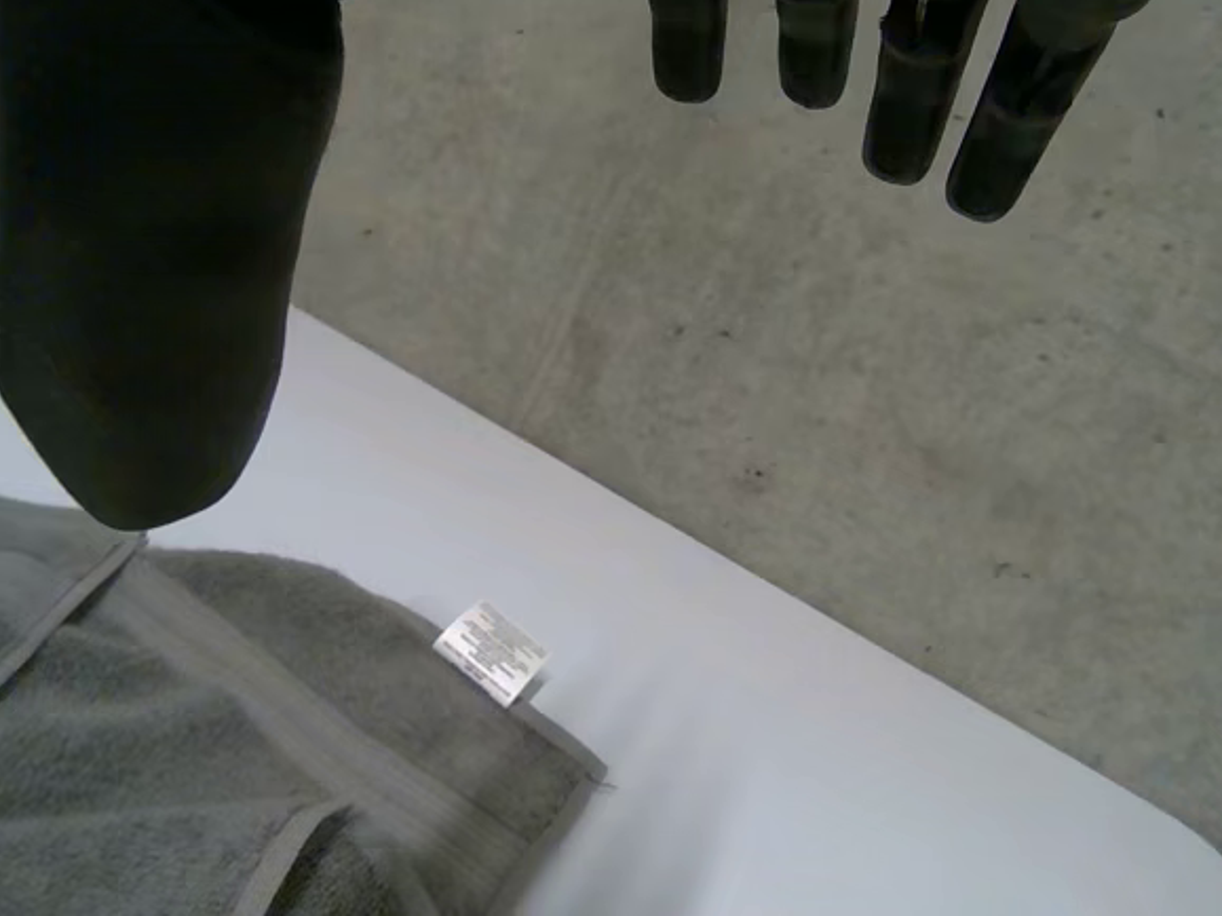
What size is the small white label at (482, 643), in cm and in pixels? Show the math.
Actual size ≈ 4.4 cm
Edges: (456, 622), (528, 681)
Apparent size = √((528 − 456)² + (681 − 622)²) = 93 px
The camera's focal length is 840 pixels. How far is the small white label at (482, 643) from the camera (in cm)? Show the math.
Distance = focal length × actual size / apparent size = 840 × 4.4 / 93 = 39.7 cm
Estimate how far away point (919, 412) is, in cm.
64.7
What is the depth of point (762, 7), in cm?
64.1
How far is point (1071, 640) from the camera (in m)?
0.636
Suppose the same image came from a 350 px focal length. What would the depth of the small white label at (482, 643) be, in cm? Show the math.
Distance = focal length × actual size / apparent size = 350 × 4.4 / 93 = 16.6 cm
